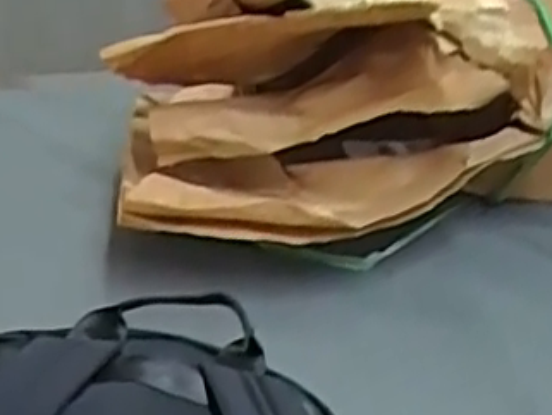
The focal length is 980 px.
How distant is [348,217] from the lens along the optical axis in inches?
29.35

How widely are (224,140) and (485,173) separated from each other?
0.705 ft

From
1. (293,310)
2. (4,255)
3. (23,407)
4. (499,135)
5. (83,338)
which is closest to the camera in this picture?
(23,407)

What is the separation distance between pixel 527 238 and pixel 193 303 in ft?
1.041

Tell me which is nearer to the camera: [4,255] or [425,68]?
[425,68]

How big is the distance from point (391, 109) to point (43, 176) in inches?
12.64

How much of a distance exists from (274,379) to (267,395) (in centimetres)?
2.2

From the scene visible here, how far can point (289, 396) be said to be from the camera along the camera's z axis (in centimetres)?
58.4

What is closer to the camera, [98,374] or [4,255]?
[98,374]

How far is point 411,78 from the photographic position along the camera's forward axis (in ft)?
2.650

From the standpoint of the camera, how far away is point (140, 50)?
0.772 meters

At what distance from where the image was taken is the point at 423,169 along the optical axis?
818 mm

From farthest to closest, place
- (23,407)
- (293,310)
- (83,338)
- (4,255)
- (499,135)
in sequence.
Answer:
(4,255) → (499,135) → (293,310) → (83,338) → (23,407)

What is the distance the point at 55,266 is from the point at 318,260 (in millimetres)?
277

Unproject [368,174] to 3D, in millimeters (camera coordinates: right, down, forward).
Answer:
(79, -28, 832)

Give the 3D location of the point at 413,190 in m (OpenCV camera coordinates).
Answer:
(0.112, -0.014, 0.802)

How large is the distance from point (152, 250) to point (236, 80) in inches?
8.33

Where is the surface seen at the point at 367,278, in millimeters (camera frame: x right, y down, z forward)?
(70, 54, 750)

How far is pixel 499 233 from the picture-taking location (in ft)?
2.708

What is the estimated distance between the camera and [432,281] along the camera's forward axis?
2.493ft

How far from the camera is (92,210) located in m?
0.873

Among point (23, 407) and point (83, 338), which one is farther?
point (83, 338)

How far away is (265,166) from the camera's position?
32.36 inches
